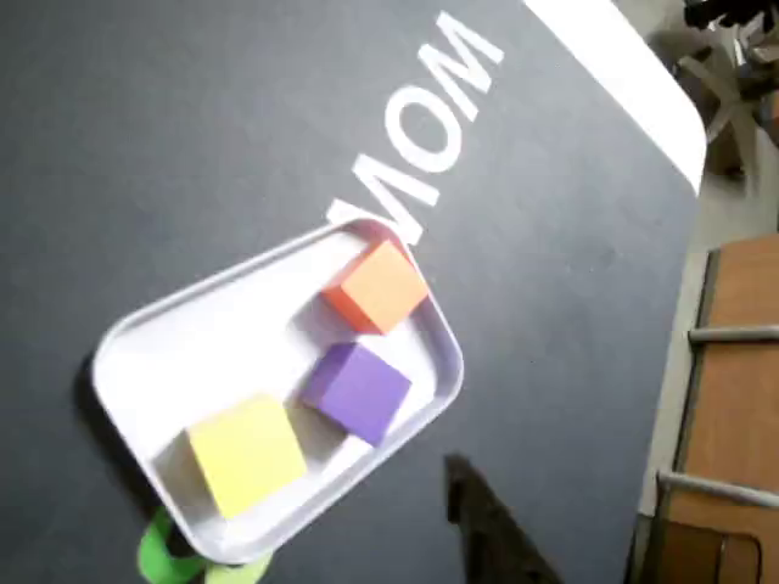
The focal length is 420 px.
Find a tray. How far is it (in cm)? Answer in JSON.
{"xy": [245, 333], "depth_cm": 13.6}
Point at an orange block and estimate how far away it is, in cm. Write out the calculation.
Position in the image: (380, 286)
Edge pixels: (347, 319), (408, 260)
Size in the image = sqrt((408 - 347)^2 + (319 - 260)^2) = 85 px
Physical size ≈ 3.0 cm
Depth = focal length * physical size / size in the image = 420 * 3.0 / 85 = 14.8 cm
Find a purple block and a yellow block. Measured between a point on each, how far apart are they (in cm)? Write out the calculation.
Purple block: pixel (358, 389), depth ≈ 13.3 cm
Yellow block: pixel (247, 450), depth ≈ 12.1 cm
Gap in the image plane ≈ 3.4 cm
Depth gap = 13.3 - 12.1 = 1.2 cm
Distance = sqrt(gap in the image plane^2 + depth gap^2) = sqrt(3.4^2 + 1.2^2) = 3.6 cm
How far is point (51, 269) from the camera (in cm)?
11.5
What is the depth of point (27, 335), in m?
0.112
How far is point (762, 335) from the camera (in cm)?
116.7
